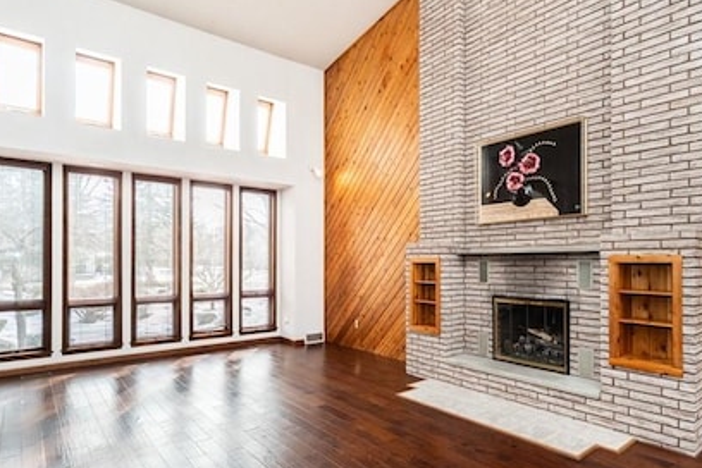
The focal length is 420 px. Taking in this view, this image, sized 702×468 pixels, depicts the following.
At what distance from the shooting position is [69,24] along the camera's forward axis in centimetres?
489

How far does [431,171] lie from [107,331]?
4702 mm

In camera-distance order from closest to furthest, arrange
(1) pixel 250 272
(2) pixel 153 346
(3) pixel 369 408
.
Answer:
(3) pixel 369 408 → (2) pixel 153 346 → (1) pixel 250 272

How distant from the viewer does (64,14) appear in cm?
484

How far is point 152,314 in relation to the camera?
18.8 feet

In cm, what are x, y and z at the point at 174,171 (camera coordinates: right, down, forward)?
(-248, -87, 569)

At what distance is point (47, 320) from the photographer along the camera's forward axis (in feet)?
16.2

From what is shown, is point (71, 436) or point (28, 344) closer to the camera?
point (71, 436)

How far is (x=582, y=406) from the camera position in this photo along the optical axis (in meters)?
3.63

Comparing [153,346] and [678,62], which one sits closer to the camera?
[678,62]

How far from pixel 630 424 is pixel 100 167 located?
625 centimetres

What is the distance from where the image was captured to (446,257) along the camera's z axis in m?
4.89

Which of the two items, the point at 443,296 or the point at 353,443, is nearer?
the point at 353,443

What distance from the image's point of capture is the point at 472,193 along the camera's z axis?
16.0ft

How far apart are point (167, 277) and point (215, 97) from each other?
9.21 ft

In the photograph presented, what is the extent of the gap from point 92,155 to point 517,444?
5394mm

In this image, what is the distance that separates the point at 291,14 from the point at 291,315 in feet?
14.8

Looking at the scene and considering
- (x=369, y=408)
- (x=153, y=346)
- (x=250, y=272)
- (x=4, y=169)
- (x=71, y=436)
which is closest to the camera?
(x=71, y=436)

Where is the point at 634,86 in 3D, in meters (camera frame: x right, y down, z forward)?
(2.23, -1.17, 3.53)

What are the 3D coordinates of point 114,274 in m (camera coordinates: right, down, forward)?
(-3.20, 0.54, 5.43)

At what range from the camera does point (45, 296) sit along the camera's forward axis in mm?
4957

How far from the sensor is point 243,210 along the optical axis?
6697 mm

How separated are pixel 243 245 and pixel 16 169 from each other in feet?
10.2
